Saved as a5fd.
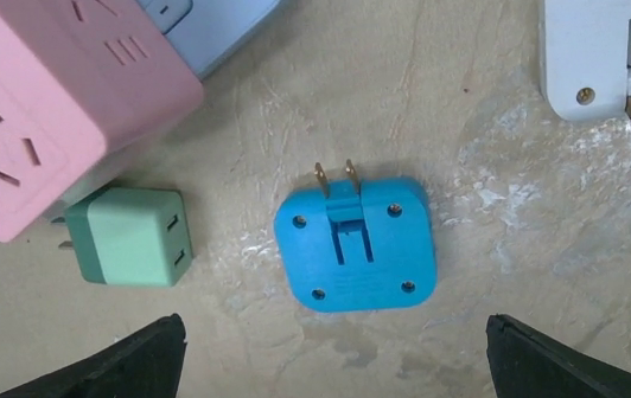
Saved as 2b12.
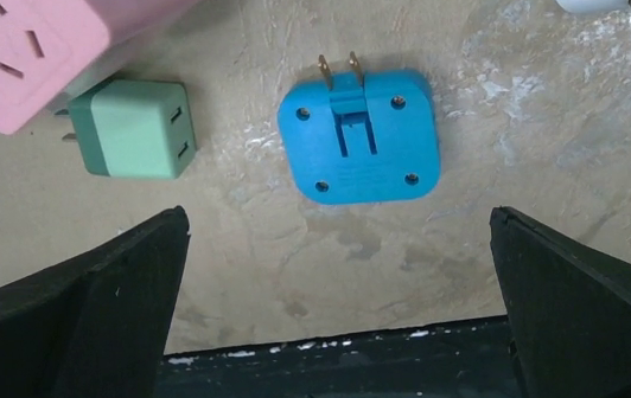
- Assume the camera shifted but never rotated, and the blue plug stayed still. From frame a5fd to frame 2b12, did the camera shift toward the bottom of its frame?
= yes
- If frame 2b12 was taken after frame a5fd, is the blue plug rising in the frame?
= yes
